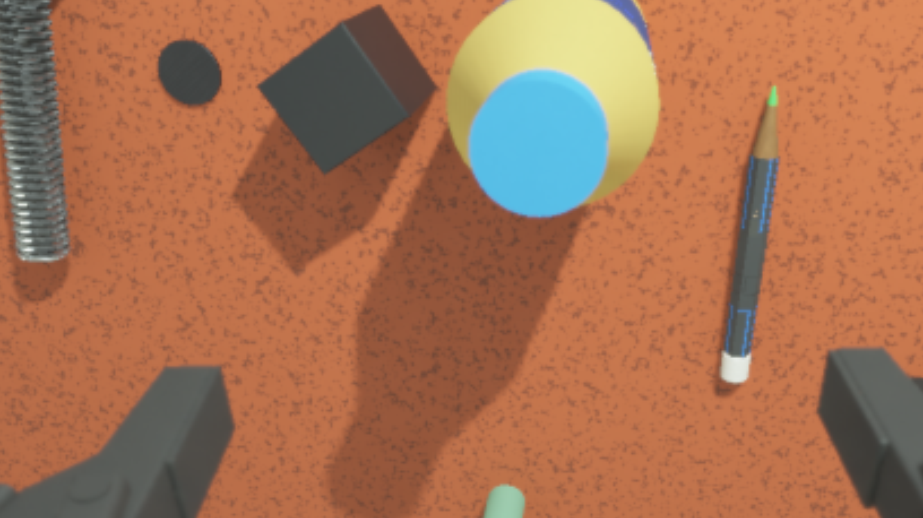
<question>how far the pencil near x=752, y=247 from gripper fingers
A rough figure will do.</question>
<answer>I estimate 21 cm.</answer>
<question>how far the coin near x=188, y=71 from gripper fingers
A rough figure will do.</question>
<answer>I estimate 25 cm.</answer>
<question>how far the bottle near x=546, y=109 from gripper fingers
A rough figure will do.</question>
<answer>I estimate 7 cm.</answer>
